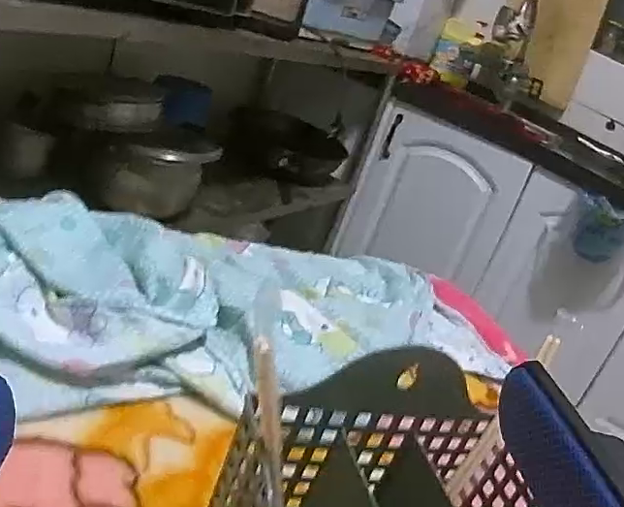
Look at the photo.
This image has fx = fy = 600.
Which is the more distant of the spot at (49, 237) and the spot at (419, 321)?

the spot at (419, 321)

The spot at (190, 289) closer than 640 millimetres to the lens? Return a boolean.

true

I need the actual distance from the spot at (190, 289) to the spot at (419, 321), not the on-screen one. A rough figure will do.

291 millimetres

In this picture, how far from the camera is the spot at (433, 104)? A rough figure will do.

1480 millimetres

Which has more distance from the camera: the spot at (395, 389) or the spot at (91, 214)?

the spot at (91, 214)

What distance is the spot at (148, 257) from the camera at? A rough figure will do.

492 millimetres

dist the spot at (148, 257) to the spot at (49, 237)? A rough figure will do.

91 millimetres

